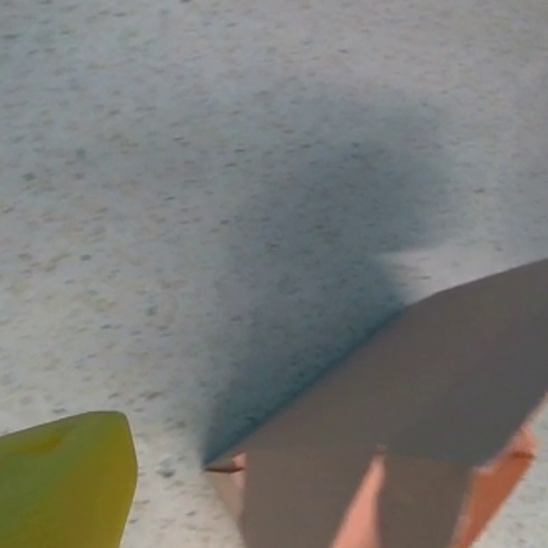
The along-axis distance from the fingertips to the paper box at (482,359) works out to 108 mm.
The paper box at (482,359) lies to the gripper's right.
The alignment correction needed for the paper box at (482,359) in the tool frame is 43 mm right and 74 mm down.
